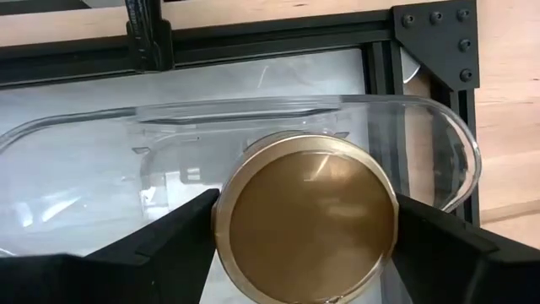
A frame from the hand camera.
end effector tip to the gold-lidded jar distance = 2.6 cm.
